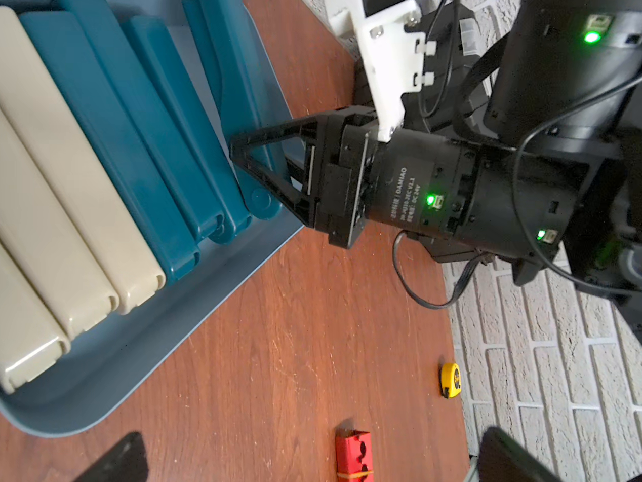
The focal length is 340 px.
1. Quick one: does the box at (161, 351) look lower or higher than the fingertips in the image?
Higher.
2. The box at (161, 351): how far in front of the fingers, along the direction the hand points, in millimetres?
77 millimetres.
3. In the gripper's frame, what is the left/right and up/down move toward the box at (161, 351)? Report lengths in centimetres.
Left 8.4 centimetres; down 4.2 centimetres.
